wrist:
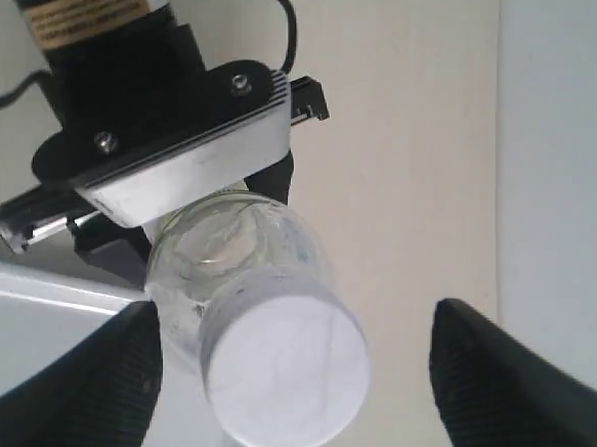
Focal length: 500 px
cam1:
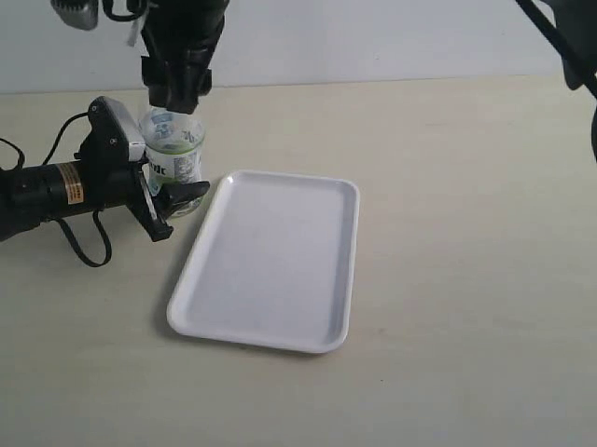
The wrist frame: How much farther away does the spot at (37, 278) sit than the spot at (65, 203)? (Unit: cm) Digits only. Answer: 5.5
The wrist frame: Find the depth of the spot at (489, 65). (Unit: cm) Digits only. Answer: 48.6
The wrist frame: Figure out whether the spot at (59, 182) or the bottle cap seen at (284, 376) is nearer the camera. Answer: bottle cap seen at (284, 376)
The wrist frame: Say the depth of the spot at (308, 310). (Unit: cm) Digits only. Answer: 11.7
